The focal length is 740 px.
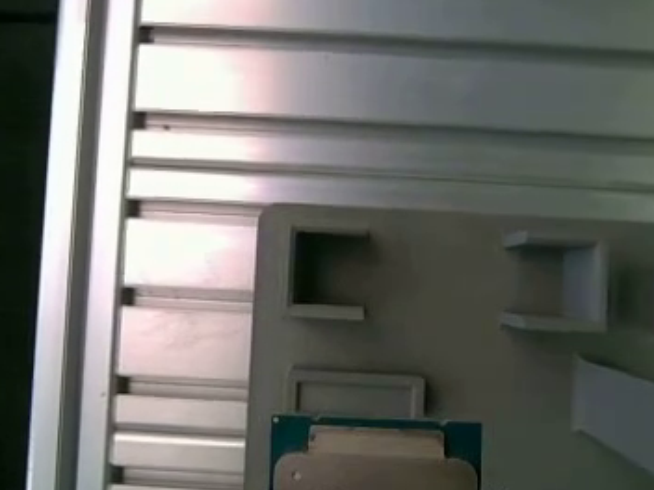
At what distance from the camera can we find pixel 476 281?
0.324m

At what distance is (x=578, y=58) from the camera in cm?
33.4

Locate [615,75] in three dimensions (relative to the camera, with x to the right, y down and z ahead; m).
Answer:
(0.131, -0.077, 0.333)

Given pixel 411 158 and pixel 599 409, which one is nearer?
pixel 599 409

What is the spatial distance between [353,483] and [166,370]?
196 mm

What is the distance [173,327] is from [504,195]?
0.525ft

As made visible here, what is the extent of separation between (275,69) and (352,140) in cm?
4.7

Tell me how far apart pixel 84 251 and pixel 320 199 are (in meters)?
0.110

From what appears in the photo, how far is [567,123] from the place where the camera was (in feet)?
1.092

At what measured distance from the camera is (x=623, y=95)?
0.333 meters

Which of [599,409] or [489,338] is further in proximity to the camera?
[489,338]

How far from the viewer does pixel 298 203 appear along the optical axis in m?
0.334

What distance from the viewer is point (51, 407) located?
1.084ft

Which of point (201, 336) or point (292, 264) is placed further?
point (201, 336)

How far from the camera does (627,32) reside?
0.333 m

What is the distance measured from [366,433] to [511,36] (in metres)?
0.235

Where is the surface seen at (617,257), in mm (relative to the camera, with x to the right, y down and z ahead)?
(128, 5, 324)

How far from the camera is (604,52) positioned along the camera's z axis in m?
0.335

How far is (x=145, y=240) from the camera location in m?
0.334

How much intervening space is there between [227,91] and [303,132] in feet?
0.129

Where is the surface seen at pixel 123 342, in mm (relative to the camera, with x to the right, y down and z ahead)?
(-91, 44, 332)
